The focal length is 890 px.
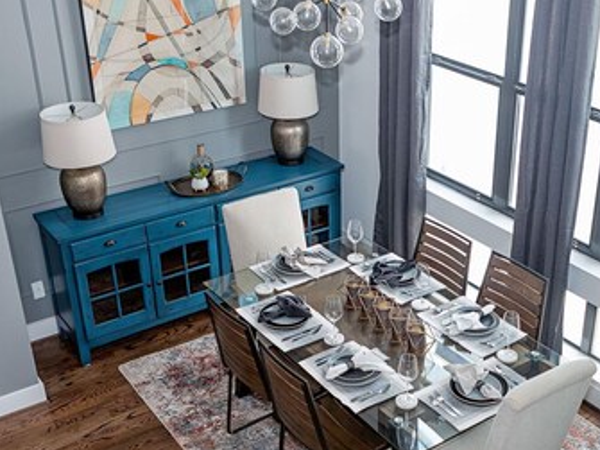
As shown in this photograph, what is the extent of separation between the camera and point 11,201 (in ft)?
19.3

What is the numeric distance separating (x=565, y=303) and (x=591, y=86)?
4.30 ft

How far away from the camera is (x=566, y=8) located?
4.59 meters

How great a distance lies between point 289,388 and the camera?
417cm

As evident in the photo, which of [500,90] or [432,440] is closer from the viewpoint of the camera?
[432,440]

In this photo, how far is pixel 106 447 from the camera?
17.0ft

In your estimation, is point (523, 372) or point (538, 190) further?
point (538, 190)

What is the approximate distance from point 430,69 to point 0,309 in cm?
299

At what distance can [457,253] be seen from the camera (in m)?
5.30

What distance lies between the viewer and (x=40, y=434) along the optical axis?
533 centimetres

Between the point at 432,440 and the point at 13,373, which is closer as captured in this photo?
the point at 432,440

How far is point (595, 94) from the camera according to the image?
4.88 meters

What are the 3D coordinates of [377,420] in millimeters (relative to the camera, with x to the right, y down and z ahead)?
(346, 880, 3970)

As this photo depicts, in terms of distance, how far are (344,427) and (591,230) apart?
75.3 inches

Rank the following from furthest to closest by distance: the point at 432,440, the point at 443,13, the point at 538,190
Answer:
the point at 443,13 → the point at 538,190 → the point at 432,440

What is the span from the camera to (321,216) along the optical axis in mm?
6752

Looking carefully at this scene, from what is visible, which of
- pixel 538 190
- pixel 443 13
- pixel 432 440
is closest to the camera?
pixel 432 440

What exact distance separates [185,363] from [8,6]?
7.95ft

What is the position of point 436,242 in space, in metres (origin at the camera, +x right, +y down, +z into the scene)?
(0.84, 0.11, 5.45)

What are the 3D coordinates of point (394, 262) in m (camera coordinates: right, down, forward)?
(0.55, 0.22, 5.17)

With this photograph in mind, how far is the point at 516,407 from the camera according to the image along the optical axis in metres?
3.52

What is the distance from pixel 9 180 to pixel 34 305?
2.95 feet

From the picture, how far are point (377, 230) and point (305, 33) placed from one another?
1.53 m
